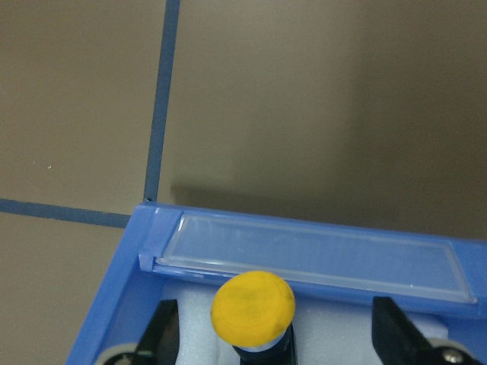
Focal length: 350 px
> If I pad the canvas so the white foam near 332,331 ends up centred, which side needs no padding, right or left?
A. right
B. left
B
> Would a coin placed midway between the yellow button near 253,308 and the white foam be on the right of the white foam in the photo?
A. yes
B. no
B
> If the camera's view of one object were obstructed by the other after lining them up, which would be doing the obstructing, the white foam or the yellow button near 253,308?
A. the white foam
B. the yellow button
B
